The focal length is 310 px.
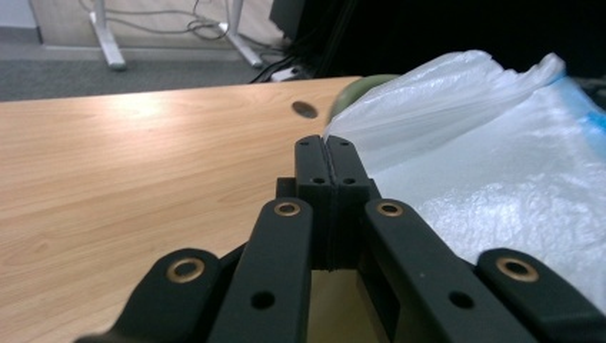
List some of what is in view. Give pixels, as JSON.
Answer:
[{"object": "white film", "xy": [372, 125]}]

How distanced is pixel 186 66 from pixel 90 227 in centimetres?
154.0

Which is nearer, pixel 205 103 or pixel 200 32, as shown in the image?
pixel 205 103

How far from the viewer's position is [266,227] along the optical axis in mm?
71

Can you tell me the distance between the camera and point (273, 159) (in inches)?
16.67

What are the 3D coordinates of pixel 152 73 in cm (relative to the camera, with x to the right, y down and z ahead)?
(-72.2, -47.1, 148.8)

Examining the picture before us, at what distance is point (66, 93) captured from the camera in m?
1.22

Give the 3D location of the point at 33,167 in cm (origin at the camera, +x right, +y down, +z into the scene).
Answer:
(-26.2, -0.3, 30.0)

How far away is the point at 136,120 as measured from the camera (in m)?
0.39

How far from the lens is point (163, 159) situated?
360 millimetres

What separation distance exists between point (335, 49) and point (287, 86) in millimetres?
1152

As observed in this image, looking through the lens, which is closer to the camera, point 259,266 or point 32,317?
point 259,266

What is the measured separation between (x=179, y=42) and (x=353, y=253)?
1980 millimetres

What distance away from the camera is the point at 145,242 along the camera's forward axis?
0.936 ft

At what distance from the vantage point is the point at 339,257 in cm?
9.2

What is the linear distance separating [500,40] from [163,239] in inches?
49.02

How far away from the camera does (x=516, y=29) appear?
1017 mm

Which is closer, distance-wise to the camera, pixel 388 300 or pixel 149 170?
pixel 388 300
